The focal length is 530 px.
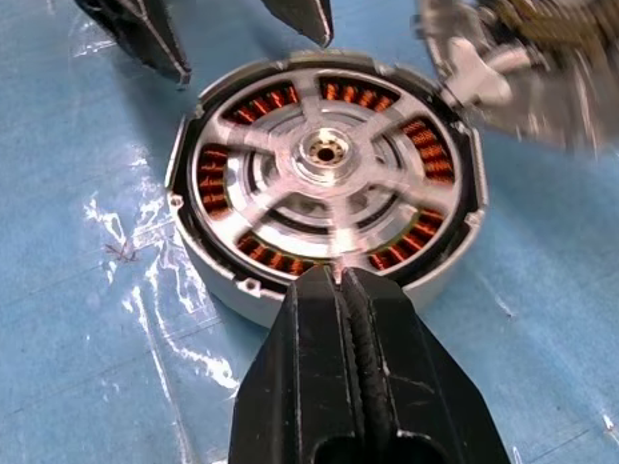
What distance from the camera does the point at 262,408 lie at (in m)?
0.064

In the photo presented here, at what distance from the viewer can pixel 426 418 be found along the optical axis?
0.063 m

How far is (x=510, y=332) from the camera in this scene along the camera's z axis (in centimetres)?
16.6

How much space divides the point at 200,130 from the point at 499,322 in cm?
11.0

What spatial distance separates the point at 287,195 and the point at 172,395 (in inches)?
2.80

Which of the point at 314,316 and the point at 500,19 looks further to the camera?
the point at 500,19

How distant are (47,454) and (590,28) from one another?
18.4 cm

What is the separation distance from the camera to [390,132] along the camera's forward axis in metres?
0.163

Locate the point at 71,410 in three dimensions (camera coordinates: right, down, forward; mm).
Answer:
(-73, 55, 158)

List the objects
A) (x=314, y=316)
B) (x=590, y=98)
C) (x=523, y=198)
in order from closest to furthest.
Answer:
1. (x=314, y=316)
2. (x=590, y=98)
3. (x=523, y=198)

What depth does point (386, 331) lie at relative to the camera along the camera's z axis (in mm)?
75

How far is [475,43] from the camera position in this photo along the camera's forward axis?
15.2 centimetres

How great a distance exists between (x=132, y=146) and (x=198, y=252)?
8.7 centimetres

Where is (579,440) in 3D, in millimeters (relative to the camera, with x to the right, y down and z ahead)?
(74, 58, 151)

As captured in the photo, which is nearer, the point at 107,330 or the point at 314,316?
the point at 314,316

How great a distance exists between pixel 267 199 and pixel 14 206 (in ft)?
0.365

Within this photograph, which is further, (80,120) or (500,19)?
(80,120)

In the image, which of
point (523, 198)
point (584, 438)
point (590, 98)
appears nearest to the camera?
point (590, 98)

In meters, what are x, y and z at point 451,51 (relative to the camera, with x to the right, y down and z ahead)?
(0.041, -0.053, 0.157)

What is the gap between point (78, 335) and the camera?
17.0 centimetres

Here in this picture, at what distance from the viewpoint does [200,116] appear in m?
0.163

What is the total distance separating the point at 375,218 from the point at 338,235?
0.012 metres

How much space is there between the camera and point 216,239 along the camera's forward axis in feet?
0.474
